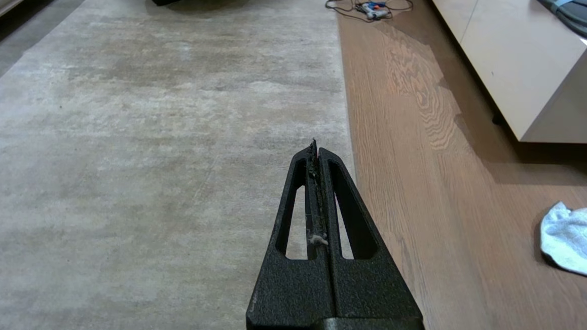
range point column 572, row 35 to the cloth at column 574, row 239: 50.0 cm
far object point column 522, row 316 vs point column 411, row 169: point column 411, row 169
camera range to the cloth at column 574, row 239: 83.8 cm
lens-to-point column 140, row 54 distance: 146.7 cm
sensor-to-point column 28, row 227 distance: 86.7 cm
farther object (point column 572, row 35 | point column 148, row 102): point column 148, row 102
